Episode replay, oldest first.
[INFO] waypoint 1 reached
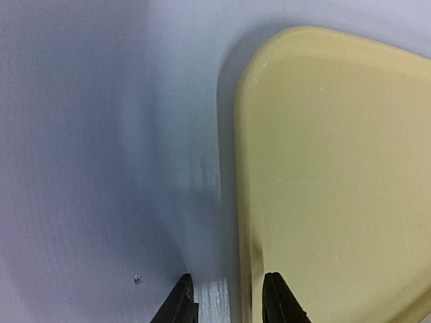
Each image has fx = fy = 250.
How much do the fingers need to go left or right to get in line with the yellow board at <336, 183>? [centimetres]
Right: 4.9 cm
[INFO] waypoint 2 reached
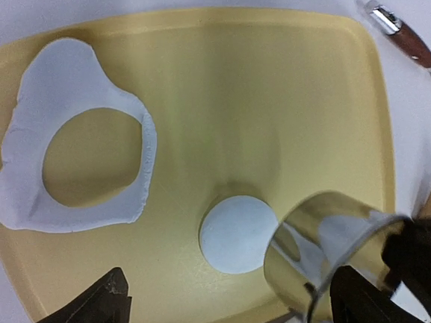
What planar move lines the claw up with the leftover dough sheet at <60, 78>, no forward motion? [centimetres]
Left: 9.5 cm, up: 7.6 cm
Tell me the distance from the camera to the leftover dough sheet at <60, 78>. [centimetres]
Approx. 11.3 cm
